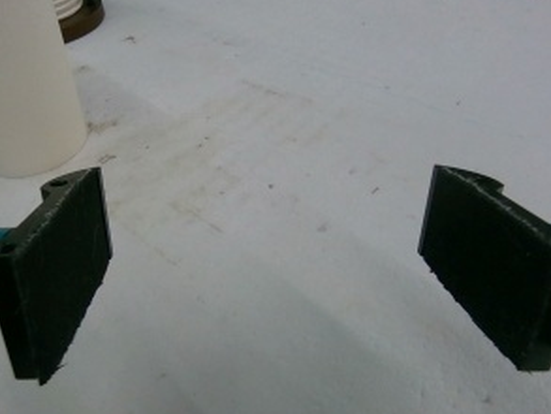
Which has more distance from the camera: point (548,29) or point (12,262)?
1) point (12,262)
2) point (548,29)
=> 2) point (548,29)
In terms of depth, which comes first from the camera: point (369,217) or point (181,298)?
1) point (369,217)
2) point (181,298)
=> 2) point (181,298)
Which is more close to camera, point (516,373) or point (243,247)?
1) point (243,247)
2) point (516,373)
=> 2) point (516,373)
Tell me the distance from the viewpoint to point (433,403).
1) 7.0 inches
2) 4.6 inches
=> 2) 4.6 inches
Length of the straight line joining point (181,298) and point (548,29)?
1) 4.5 inches
2) 7.2 inches
3) 11.7 inches
=> 3) 11.7 inches
Please estimate how far point (433,403) lies from point (12,262).
1) 0.9 inches
2) 2.0 inches
3) 4.4 inches
4) 0.4 inches
=> 3) 4.4 inches
Distance of point (243,247) relative to point (369,217)?
1) 2.0 inches
2) 4.2 inches
3) 8.8 inches
4) 1.0 inches
=> 1) 2.0 inches
